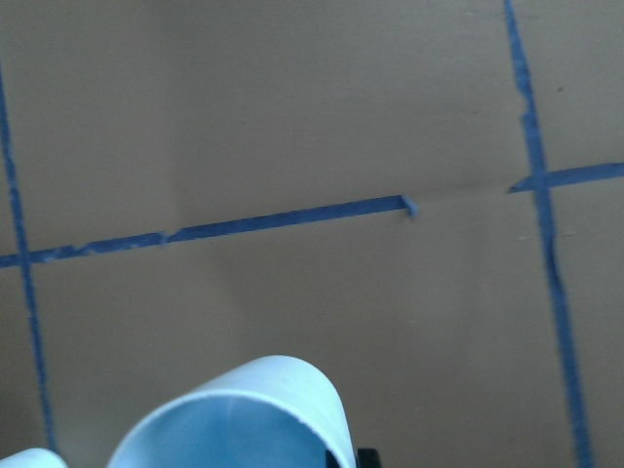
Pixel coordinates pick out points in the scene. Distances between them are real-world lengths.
(1) How far is the spot at (x=381, y=139) located from the spot at (x=535, y=256)? No need to be exact.
Solution: 13cm.
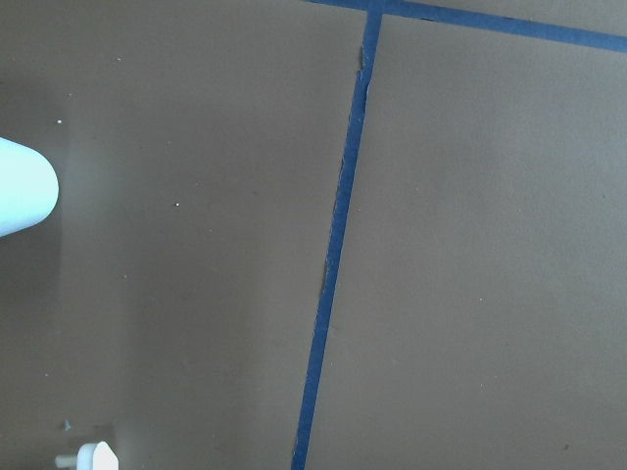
(2) How far is the spot at (x=301, y=385) located from the spot at (x=420, y=352)? No need to be exact.
Solution: 9cm.
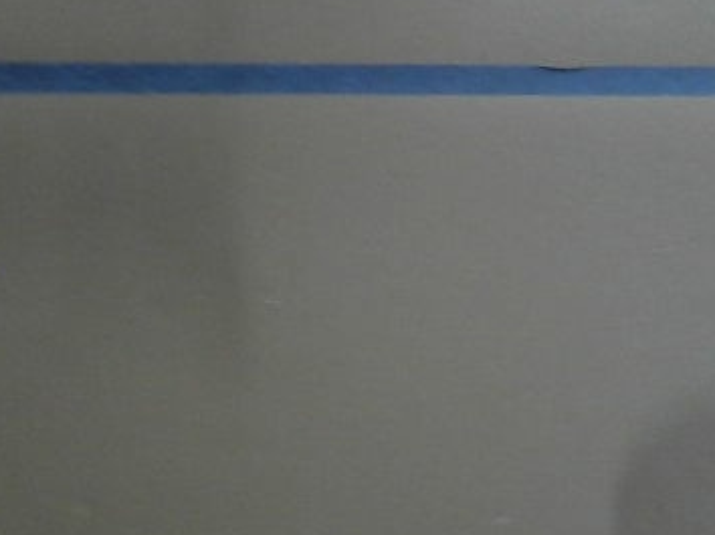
(3) How far is the spot at (x=419, y=29) located from the spot at (x=281, y=237)? No need to be exact.
Solution: 8cm.
